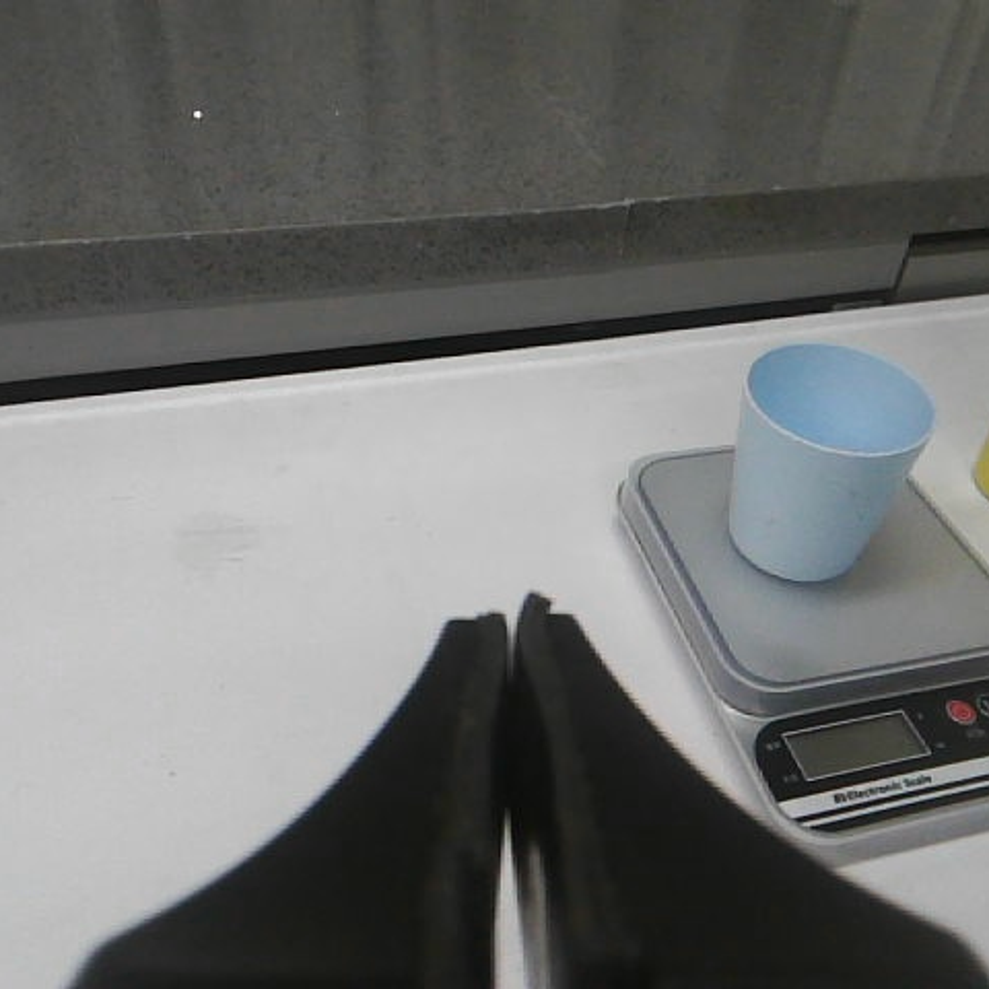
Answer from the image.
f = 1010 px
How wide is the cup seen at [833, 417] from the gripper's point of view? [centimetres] 6.3 cm
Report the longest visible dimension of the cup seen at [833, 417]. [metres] 0.101 m
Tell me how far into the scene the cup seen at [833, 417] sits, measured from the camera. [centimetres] 43.7 cm
